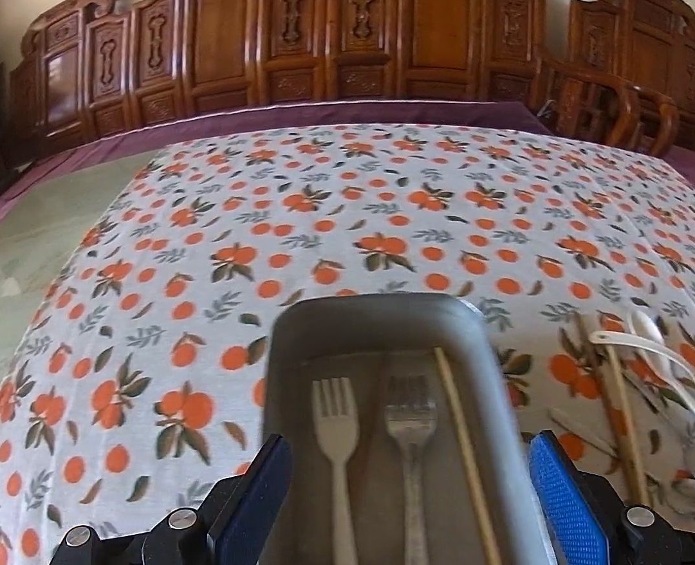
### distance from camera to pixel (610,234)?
Its depth is about 38.2 centimeters.

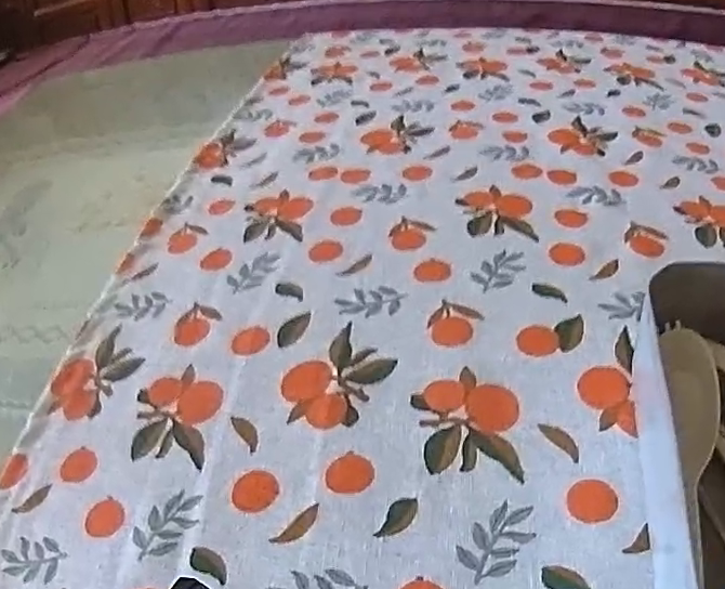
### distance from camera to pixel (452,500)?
Its depth is about 25.5 centimeters.

